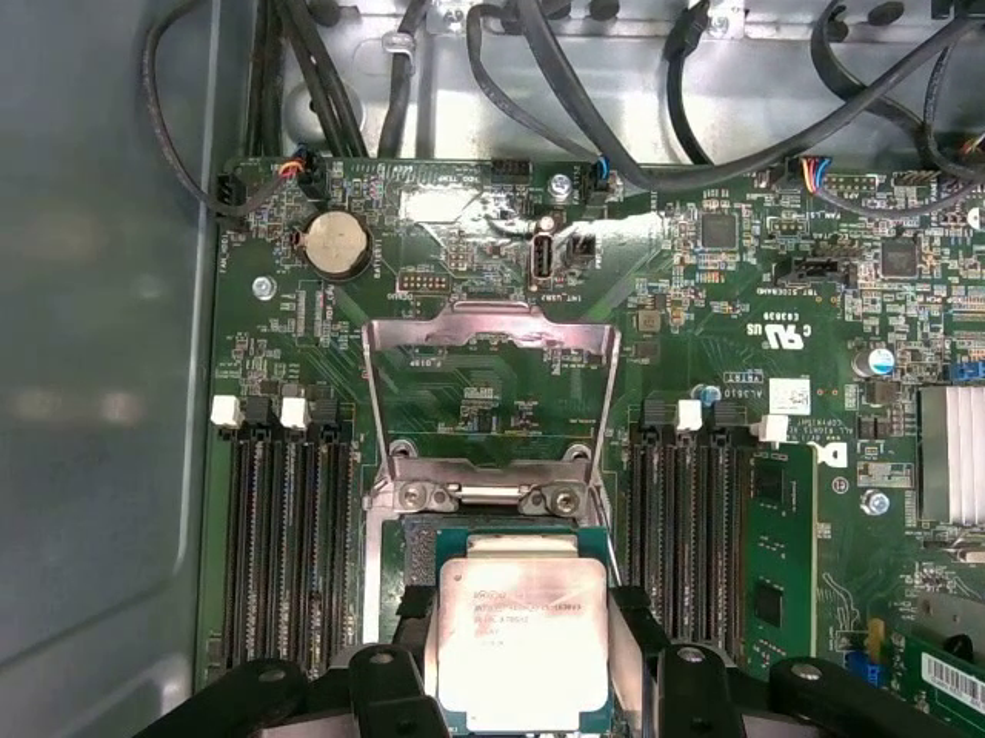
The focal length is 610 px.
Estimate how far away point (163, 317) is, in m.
0.172
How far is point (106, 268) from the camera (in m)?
0.146
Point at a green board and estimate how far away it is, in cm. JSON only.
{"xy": [682, 269], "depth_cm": 19.5}
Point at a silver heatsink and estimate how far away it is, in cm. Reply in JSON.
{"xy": [951, 411], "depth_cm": 18.1}
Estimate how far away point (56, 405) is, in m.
0.130
